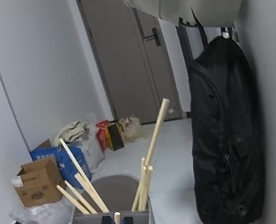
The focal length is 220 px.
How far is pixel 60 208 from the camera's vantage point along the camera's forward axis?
1072mm

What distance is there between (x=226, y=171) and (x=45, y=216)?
3.309ft

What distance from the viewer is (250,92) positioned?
1.276 feet

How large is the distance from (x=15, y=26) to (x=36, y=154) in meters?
1.070

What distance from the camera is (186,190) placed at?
1164 mm

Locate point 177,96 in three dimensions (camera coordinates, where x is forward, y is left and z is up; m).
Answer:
(2.494, -0.451, 0.185)

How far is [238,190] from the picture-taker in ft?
1.303

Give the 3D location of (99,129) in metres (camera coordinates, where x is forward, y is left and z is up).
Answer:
(2.012, 0.356, -0.165)

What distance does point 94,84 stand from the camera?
261.6cm

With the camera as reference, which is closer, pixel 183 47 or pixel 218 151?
pixel 218 151

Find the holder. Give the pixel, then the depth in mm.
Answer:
(112, 184), 273 mm

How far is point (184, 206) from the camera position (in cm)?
103.1

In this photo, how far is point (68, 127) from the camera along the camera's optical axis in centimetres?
157.4

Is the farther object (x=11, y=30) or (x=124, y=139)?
(x=124, y=139)

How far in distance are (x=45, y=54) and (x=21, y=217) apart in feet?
4.579

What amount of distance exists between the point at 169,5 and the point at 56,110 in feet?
5.340

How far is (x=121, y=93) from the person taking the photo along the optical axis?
265.8 cm

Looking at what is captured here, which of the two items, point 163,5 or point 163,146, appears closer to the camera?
point 163,5
